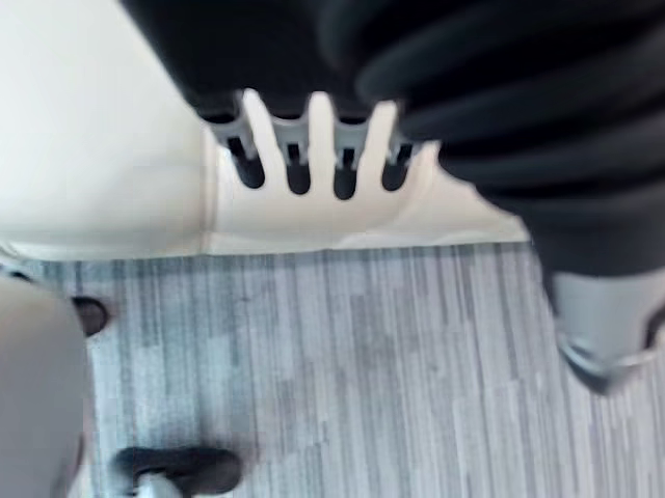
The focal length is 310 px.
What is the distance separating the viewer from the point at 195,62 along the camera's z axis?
6.5 cm

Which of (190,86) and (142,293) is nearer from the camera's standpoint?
(190,86)

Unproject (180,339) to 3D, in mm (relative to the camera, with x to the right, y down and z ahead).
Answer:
(-271, 137, 530)

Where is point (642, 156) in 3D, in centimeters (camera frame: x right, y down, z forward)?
(6.8, -2.3, 6.8)

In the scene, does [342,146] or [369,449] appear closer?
[342,146]

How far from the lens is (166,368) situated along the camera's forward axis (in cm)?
52.0

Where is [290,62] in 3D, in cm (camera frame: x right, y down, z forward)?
(-1.2, -4.7, 7.4)

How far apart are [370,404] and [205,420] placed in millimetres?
323

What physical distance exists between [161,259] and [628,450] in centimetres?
154.4

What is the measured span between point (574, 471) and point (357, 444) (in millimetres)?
763

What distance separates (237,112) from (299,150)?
51 millimetres

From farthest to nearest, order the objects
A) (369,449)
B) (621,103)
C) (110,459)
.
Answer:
(369,449), (110,459), (621,103)

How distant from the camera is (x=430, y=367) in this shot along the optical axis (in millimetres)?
734

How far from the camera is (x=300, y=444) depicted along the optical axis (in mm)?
594

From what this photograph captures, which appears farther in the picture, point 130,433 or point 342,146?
point 130,433

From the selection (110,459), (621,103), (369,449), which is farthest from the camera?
(369,449)

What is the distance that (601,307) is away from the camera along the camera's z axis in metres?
0.12

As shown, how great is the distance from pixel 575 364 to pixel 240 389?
20.80 inches

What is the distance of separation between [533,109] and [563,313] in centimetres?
10.4

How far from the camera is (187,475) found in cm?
50.1

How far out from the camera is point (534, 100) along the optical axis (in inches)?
2.58

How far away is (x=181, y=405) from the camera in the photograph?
1.717ft

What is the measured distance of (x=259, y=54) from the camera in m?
0.07
